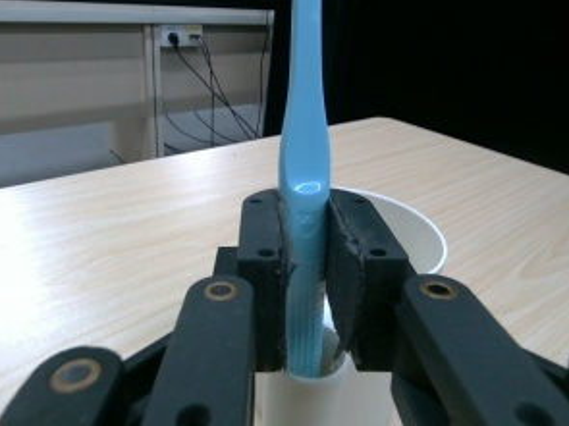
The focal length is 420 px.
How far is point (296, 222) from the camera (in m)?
0.097
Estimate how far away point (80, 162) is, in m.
2.023
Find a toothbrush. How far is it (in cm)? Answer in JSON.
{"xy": [305, 139], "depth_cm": 9.5}
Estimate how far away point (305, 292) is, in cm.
10.0
